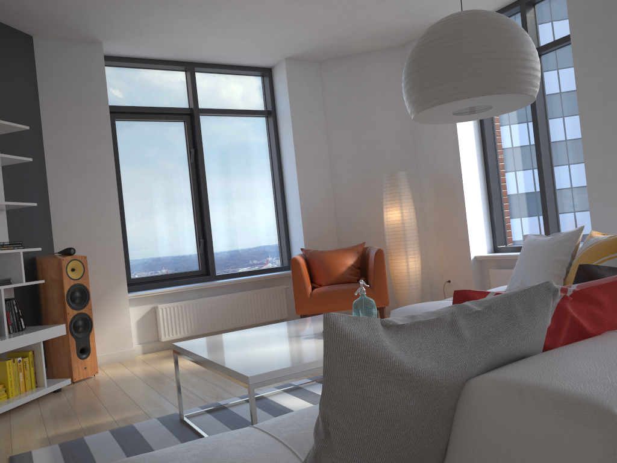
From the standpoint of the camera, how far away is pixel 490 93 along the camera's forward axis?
85.1 inches

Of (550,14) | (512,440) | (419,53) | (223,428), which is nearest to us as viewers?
(512,440)

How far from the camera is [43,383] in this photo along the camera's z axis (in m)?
3.92

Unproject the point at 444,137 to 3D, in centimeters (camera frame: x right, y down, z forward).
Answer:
(142, -98, 558)

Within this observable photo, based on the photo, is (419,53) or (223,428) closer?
(419,53)

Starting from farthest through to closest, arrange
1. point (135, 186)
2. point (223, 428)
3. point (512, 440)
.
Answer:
point (135, 186) > point (223, 428) > point (512, 440)

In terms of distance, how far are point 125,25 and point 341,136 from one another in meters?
2.58

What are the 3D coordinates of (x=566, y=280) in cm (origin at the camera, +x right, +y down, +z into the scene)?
(156, 30, 323)

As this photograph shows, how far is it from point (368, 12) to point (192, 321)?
344 cm

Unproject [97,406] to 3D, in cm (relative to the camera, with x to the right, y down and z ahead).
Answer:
(-140, 116, 353)

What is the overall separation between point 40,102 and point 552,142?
4.70m

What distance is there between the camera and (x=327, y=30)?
17.5ft

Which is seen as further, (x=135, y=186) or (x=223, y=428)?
(x=135, y=186)

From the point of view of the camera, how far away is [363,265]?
5619 mm

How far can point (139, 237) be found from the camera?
18.3ft

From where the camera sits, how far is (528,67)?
2.18 m

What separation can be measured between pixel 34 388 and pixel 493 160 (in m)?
4.68

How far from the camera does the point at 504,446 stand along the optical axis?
0.80 meters

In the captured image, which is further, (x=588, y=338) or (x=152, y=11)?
(x=152, y=11)

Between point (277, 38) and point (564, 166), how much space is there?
304 cm

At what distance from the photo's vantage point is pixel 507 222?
5558 mm

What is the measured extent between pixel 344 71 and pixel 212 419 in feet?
14.5

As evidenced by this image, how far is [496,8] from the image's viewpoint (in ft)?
17.1
